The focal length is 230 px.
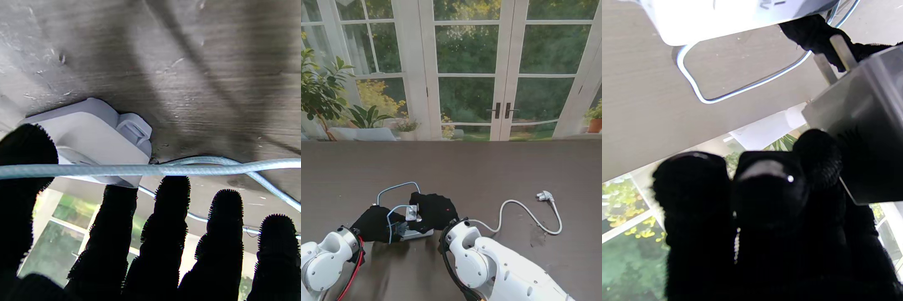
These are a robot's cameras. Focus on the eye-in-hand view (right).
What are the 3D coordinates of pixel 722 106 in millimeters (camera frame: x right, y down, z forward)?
(-42, -65, 355)

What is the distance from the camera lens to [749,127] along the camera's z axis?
0.59 m

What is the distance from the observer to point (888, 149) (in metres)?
0.07

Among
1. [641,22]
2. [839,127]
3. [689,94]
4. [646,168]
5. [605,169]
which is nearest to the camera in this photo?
[839,127]

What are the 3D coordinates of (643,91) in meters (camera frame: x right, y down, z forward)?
(-0.089, -0.049, 0.213)

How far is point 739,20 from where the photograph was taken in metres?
0.12

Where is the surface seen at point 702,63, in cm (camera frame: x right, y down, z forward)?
(-4.1, -7.5, 20.9)

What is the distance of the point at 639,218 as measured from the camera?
44.4 centimetres

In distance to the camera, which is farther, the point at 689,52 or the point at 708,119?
the point at 708,119

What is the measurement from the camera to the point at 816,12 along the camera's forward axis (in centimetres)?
14.7

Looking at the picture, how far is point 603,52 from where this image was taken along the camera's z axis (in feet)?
0.49

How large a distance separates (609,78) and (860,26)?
292 millimetres

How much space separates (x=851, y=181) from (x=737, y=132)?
0.49 m

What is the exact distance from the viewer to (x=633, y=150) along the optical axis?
351 mm

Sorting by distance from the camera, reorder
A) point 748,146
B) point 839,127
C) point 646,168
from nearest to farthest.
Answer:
point 839,127 → point 646,168 → point 748,146

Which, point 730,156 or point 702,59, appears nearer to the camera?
point 702,59

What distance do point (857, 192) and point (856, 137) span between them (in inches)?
1.01

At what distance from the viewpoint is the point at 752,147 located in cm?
58.1

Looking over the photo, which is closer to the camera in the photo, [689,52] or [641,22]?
[641,22]

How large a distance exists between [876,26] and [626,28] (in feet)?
1.11

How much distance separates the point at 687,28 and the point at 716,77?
14.0cm

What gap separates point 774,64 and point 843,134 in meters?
0.22

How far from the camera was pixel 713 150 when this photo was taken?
0.53 meters
